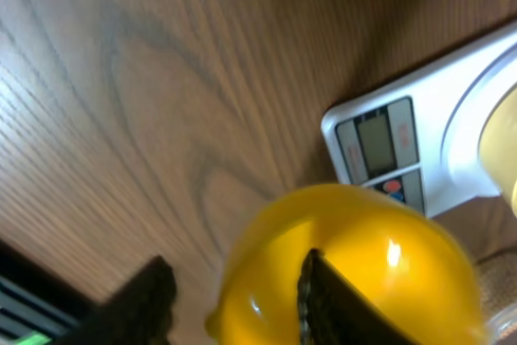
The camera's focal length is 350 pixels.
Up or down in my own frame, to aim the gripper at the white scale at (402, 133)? down
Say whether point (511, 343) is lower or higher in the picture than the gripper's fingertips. lower
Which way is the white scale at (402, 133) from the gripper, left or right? right
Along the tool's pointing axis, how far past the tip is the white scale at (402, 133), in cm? around 16.0 cm
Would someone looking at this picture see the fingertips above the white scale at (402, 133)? no
